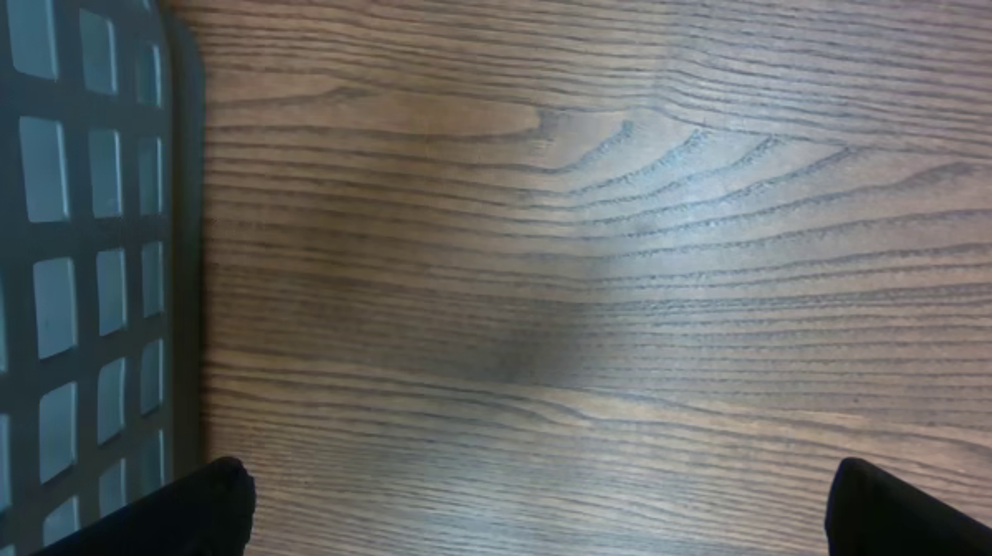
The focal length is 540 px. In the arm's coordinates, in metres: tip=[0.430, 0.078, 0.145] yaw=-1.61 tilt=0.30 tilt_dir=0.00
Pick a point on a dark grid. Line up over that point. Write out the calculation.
Dark grid: pixel (53, 100)
Where the gripper would land: (534, 320)
Error right in the image ~ -0.124 m
Error up in the image ~ 0.076 m
Image right, in the arm's axes = (cos(yaw), sin(yaw)) = (cos(-1.61), sin(-1.61)) = (-0.039, -0.999)
Image up, in the arm's axes = (-sin(yaw), cos(yaw)) = (0.999, -0.039)
Move = error right * image right + error up * image up = -0.124 * (-0.039, -0.999) + 0.076 * (0.999, -0.039) = (0.081, 0.121) m
Target = tip + move = (0.430, 0.078) + (0.081, 0.121) = (0.511, 0.199) m
Length of the move = sqrt(0.081**2 + 0.121**2) = 0.146 m
Lined up before the move (within 0.02 m)? 0.146 >= 0.02, so no
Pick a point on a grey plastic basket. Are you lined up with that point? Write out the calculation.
Grey plastic basket: pixel (101, 75)
Where the gripper would land: (534, 320)
Error right in the image ~ -0.127 m
Error up in the image ~ 0.087 m
Image right, in the arm's axes = (cos(yaw), sin(yaw)) = (cos(-1.61), sin(-1.61)) = (-0.039, -0.999)
Image up, in the arm's axes = (-sin(yaw), cos(yaw)) = (0.999, -0.039)
Move = error right * image right + error up * image up = -0.127 * (-0.039, -0.999) + 0.087 * (0.999, -0.039) = (0.092, 0.123) m
Target = tip + move = (0.430, 0.078) + (0.092, 0.123) = (0.522, 0.201) m
Length of the move = sqrt(0.092**2 + 0.123**2) = 0.154 m
Lined up (within 0.02 m)? 0.154 >= 0.02, so no
